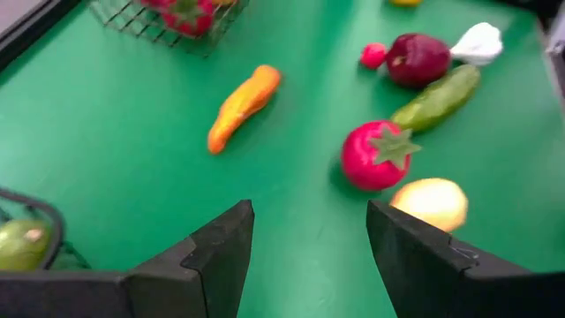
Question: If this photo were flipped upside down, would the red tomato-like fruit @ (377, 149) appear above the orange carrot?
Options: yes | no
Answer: yes

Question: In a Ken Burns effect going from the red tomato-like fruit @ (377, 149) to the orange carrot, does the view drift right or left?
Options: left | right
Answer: left

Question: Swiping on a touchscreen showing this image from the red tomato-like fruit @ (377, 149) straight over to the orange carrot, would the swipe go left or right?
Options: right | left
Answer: left

